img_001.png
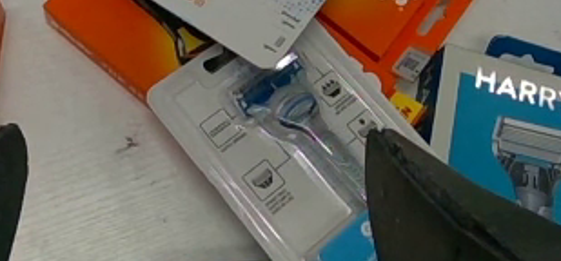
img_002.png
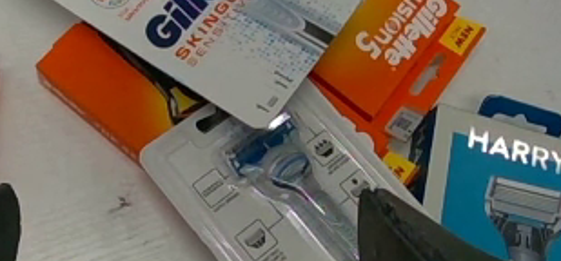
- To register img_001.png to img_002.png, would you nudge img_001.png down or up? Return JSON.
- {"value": "down"}
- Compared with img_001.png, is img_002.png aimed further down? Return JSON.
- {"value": "no"}
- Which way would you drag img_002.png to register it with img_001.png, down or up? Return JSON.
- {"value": "up"}
